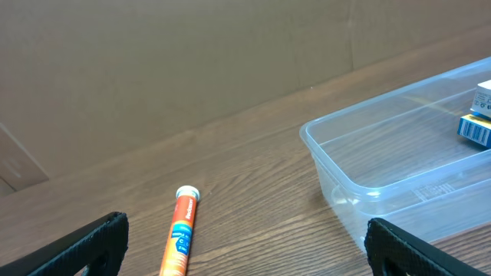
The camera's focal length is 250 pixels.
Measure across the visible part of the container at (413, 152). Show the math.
Real span ≈ 15.8 cm
Edges: (393, 91), (444, 237)
Span in pixels = √((444 − 393)² + (237 − 91)²) = 155 px
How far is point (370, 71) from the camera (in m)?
0.606
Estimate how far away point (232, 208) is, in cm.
34.9
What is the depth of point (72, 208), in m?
0.467
